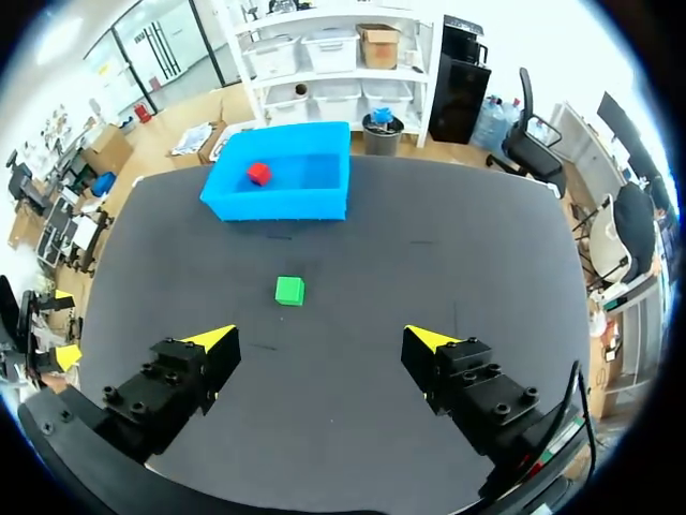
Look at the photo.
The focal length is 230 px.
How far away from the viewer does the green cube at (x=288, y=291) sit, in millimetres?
Its depth is about 269 mm.
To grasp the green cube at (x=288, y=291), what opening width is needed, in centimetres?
Roughly 4 cm.
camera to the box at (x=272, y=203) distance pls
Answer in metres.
About 0.31 m.
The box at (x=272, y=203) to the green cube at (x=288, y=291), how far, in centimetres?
Approximately 13 cm.
